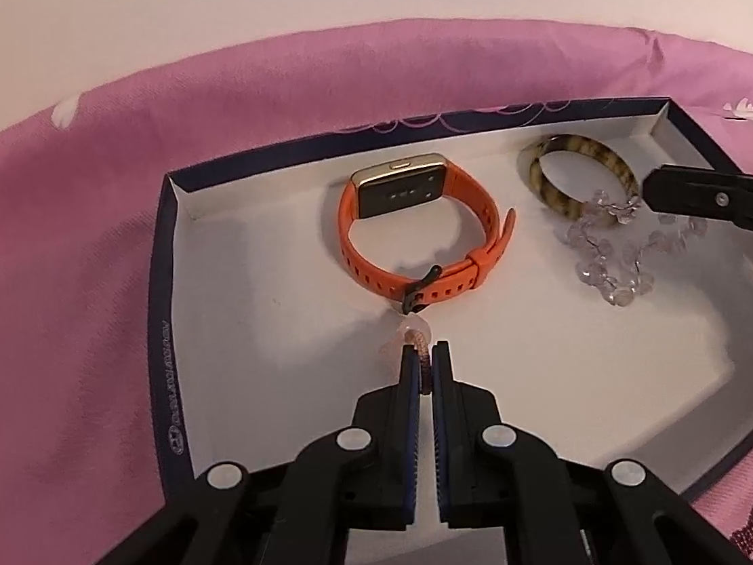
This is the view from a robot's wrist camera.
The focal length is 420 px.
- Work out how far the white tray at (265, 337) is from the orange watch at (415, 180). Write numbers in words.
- Nine centimetres.
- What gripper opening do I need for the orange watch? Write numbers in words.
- Seven centimetres.
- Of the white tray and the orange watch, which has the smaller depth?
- The white tray.
